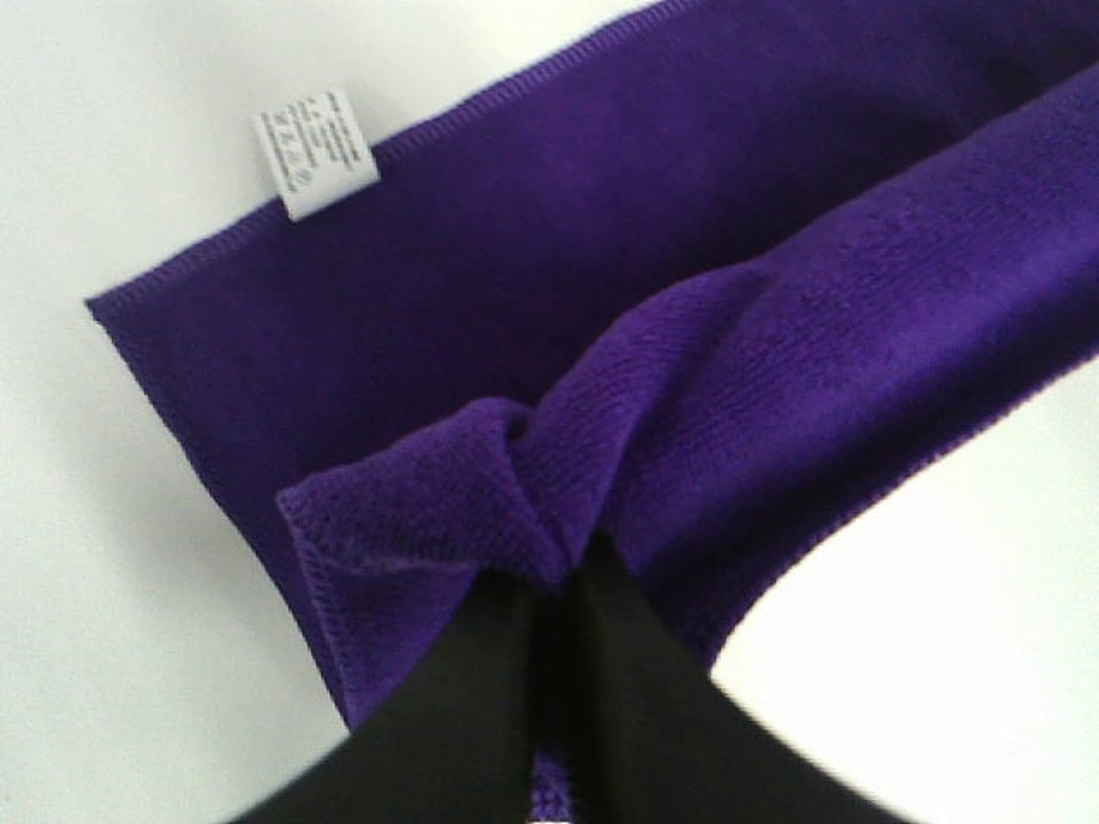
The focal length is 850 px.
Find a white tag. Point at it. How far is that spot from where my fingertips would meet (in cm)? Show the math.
Where the fingertips would meet: pixel (545, 597), depth ≈ 12.1 cm
White tag: pixel (316, 157), depth ≈ 22.5 cm
Ahead = object depth − fingertip depth = 22.5 − 12.1 = 10.4 cm
Right of the fingertips ≈ -6.1 cm
Down from the fingertips ≈ -8.9 cm
Total distance = √(ahead² + right² + down²) = √(10.4² + (-6.1)² + (-8.9)²) = 15.0 cm
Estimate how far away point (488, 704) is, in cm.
7.6
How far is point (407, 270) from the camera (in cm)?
22.6
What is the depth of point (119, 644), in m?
0.212
